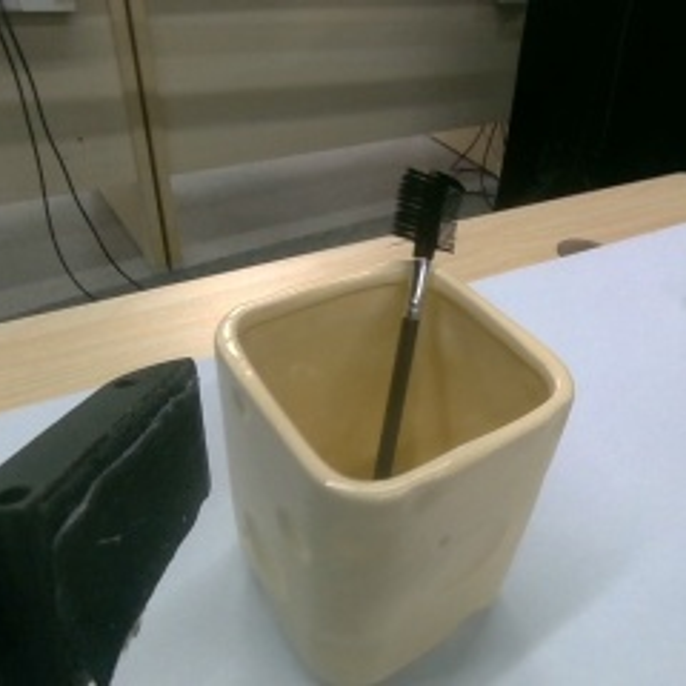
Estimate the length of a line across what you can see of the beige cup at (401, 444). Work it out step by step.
Actual size: about 12.1 cm
Edges: (354, 276), (453, 628)
Size in pixels = sqrt((453 - 354)^2 + (628 - 276)^2) = 366 px
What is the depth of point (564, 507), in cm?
27.3
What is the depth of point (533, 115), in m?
1.374
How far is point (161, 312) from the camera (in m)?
0.373
